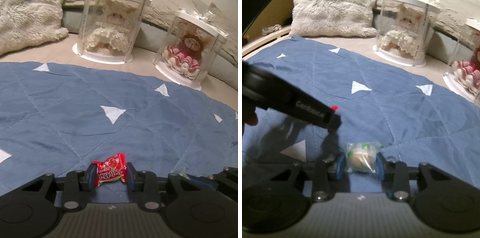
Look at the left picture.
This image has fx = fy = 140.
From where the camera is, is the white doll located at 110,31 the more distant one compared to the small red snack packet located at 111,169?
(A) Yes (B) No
A
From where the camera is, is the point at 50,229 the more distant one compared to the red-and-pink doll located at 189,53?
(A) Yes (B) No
B
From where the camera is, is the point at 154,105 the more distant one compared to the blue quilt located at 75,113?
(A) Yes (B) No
A
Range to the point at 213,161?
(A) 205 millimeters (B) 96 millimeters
A
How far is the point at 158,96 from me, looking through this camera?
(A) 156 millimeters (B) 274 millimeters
B
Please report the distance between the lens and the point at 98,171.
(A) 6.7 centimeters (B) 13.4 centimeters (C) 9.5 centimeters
B
